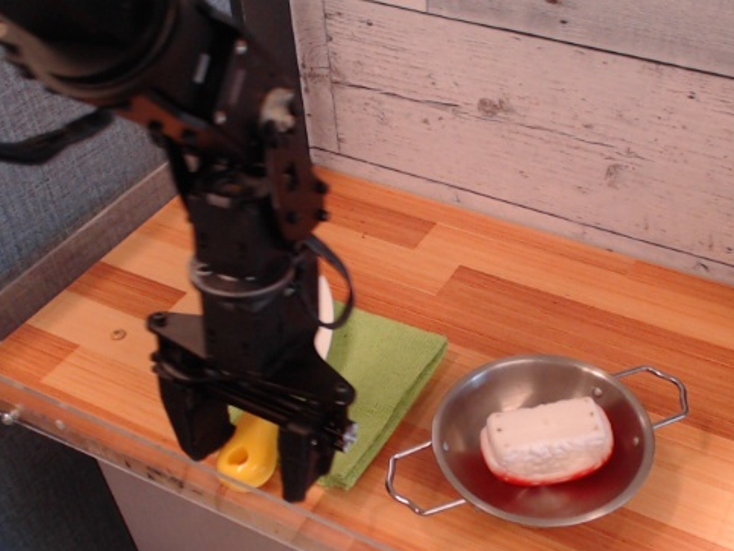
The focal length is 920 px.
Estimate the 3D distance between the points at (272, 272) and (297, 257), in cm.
1.8
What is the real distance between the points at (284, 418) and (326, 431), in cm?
2.1
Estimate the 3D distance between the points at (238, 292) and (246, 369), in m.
0.043
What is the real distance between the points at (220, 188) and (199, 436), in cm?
13.5
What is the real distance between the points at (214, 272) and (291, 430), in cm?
7.1
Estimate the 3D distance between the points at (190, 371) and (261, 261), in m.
0.084
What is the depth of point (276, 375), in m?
0.373
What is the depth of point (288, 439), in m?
0.379
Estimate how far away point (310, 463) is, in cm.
38.3
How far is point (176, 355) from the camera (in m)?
0.397
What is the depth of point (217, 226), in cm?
33.5
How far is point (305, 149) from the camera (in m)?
0.331
